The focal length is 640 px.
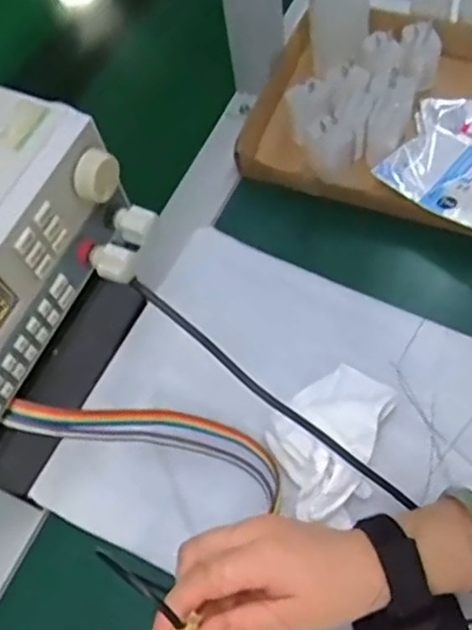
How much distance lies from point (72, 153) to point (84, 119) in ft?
0.07

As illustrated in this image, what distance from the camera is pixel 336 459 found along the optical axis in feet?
1.45

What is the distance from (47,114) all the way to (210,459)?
0.833 feet

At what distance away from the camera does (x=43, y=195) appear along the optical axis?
1.198ft

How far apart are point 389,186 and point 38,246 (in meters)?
0.31

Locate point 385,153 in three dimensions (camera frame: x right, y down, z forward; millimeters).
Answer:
(135, -145, 576)

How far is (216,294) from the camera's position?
54.1cm

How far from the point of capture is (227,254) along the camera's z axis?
1.814 feet

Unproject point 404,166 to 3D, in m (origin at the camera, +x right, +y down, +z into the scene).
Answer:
(0.147, -0.129, 0.557)

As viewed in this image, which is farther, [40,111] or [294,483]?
[294,483]

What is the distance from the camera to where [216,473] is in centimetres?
47.1

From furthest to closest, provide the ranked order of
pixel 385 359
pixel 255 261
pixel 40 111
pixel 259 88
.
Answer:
pixel 259 88 > pixel 255 261 > pixel 385 359 > pixel 40 111

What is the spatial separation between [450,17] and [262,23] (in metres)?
0.20

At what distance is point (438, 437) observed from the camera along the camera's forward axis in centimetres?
46.2

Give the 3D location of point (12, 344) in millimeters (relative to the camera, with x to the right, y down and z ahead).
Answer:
(-130, 18, 385)

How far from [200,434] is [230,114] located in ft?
1.15

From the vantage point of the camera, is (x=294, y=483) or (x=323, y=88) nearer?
(x=294, y=483)

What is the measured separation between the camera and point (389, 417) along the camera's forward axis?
1.573 ft

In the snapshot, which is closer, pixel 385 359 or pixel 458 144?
pixel 385 359

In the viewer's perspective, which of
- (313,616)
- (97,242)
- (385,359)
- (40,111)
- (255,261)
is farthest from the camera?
(255,261)

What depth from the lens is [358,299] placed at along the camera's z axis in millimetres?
527

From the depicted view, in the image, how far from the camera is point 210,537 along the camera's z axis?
1.215 feet

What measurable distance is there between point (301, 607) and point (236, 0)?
0.49m
